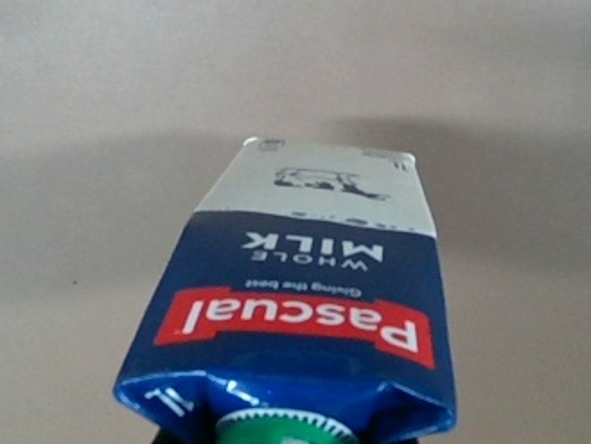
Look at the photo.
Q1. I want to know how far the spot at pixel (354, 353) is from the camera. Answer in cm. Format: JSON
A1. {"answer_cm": 13.5}

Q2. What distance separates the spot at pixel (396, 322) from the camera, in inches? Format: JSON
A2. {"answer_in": 5.8}

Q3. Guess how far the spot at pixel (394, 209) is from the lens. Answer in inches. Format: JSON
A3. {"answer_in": 7.9}

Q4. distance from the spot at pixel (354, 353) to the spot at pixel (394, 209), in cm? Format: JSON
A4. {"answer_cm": 7.4}

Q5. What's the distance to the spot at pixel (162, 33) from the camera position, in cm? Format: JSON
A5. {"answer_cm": 41.0}

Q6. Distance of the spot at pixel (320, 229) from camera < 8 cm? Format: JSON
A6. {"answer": false}

